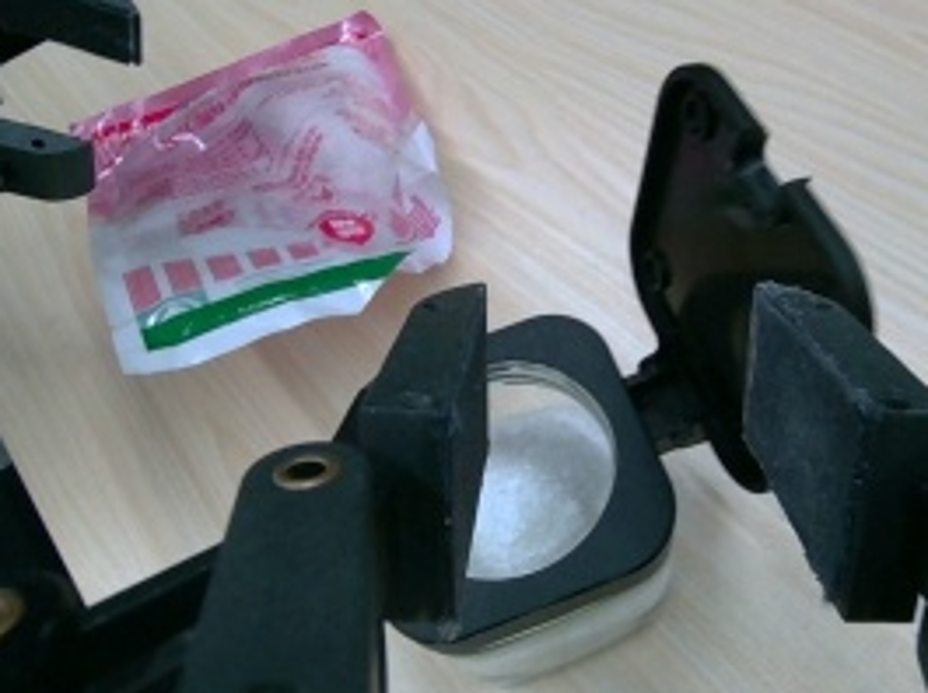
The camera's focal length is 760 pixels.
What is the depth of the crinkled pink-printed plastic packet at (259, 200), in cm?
29.0
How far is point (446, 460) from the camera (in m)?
0.073
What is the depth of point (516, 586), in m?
0.171
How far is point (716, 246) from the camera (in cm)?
15.6
